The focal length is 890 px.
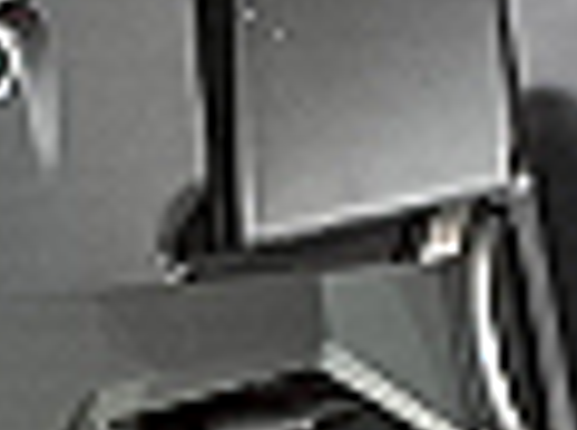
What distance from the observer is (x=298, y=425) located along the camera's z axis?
34.3 cm

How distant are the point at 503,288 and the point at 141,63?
31.1cm

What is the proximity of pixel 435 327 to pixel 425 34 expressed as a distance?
9.39 inches

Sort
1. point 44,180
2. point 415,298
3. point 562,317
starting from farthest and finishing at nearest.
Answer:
point 44,180 → point 562,317 → point 415,298

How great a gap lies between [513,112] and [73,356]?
327 mm

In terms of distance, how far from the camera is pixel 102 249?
0.57m

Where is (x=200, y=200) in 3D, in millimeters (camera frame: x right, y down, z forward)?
(-52, -8, 535)

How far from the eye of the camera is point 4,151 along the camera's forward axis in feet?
2.08

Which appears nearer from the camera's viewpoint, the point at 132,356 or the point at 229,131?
the point at 132,356

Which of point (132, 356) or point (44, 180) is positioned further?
point (44, 180)

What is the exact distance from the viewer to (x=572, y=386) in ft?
1.24

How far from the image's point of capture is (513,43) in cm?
44.7

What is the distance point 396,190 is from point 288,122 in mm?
91

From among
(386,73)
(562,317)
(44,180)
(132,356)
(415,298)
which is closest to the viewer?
(132,356)

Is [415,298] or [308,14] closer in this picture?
[415,298]

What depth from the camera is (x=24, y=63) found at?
62.7cm

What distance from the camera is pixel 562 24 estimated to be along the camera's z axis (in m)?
0.43

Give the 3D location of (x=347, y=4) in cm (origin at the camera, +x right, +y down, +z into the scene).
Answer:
(3.6, -12.8, 55.4)

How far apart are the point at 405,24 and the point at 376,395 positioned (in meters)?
0.28

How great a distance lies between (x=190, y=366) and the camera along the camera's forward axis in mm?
229

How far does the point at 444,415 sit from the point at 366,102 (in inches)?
9.95

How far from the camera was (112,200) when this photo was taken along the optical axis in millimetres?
576

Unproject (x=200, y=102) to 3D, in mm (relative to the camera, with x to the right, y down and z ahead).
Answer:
(-54, -68, 554)
